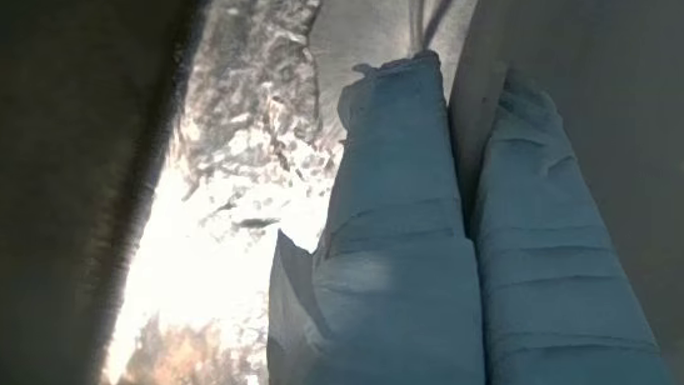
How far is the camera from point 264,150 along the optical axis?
0.463 m

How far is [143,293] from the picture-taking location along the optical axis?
458 mm

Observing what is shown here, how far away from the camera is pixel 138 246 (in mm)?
459

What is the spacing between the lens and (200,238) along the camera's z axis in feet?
1.512

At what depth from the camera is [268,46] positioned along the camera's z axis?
463mm

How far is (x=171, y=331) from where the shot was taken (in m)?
0.457

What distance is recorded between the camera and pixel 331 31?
18.18 inches

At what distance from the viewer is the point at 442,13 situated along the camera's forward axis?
455mm
